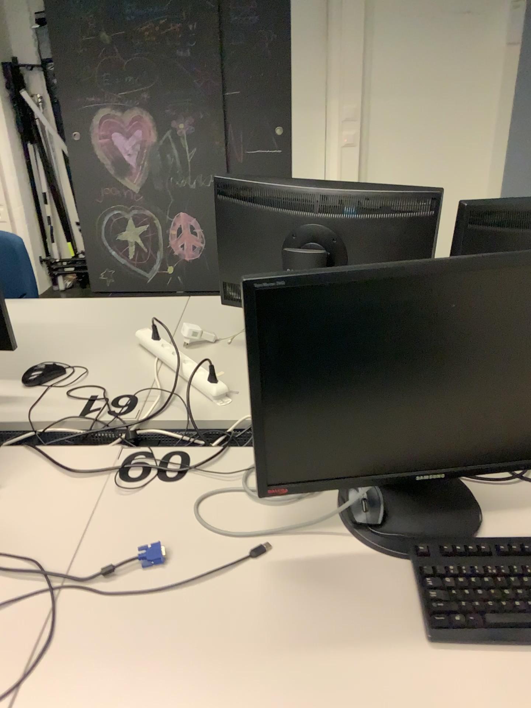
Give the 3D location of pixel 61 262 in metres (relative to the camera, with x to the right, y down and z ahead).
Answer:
(-1.48, -0.61, 4.28)

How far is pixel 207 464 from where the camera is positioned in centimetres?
120

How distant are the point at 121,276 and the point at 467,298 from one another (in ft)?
11.8

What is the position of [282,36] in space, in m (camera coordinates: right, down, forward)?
(0.11, -1.84, 3.49)

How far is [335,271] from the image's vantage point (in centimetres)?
80

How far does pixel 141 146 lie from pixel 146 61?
1.64 ft

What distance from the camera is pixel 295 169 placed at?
384 centimetres

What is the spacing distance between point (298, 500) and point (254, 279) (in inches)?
18.7

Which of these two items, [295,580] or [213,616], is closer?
[213,616]

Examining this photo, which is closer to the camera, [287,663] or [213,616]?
[287,663]

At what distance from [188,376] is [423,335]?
0.79 meters

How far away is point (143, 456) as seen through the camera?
123 centimetres

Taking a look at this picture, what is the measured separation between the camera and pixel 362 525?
100 cm

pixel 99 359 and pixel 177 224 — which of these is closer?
pixel 99 359

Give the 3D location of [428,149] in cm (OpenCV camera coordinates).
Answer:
(102, -122, 365)

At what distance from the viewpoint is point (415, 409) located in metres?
0.91

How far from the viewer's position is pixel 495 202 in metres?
1.35

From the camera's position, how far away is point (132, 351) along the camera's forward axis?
1.69 m

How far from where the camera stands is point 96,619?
34.1 inches

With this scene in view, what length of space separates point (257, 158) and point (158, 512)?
10.3ft

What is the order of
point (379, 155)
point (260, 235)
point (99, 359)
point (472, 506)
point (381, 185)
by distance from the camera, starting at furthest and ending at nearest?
point (379, 155), point (99, 359), point (260, 235), point (381, 185), point (472, 506)

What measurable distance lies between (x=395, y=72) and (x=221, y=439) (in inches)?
118

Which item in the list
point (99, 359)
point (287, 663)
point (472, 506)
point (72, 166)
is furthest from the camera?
point (72, 166)
